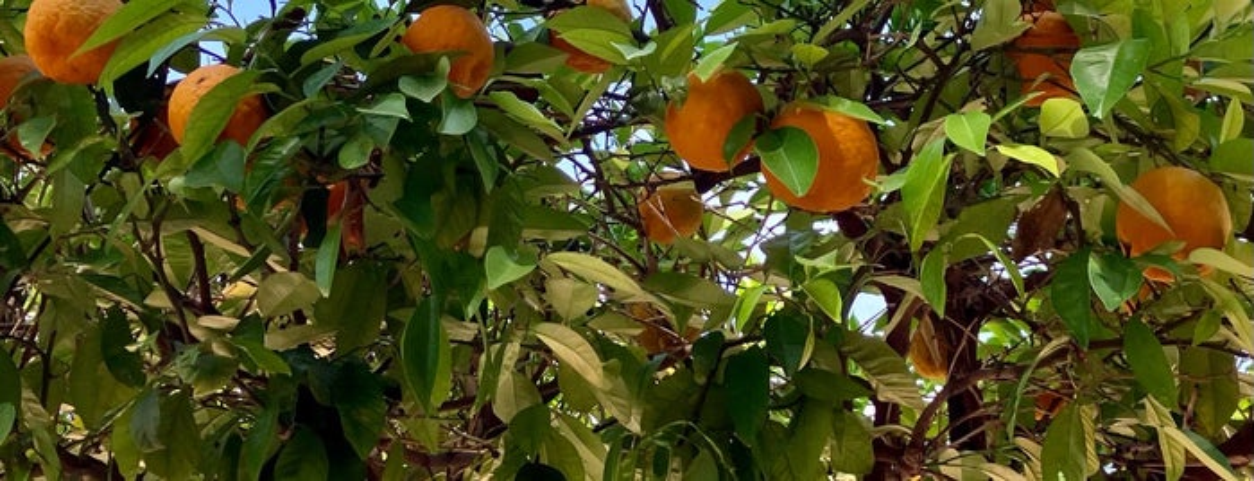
### Determine whether the ripe orange at 833,158 is narrower than 16cm.
Yes

### I need the width of the green leaf at 427,356. Reply in plain English.
My estimate is 3cm.

### Sanity check: how long is the green leaf at 427,356 really? Reply in plain English.
close to 7cm

### how wide the orange at 1179,214 is? Reply in plain English.
7cm, roughly.

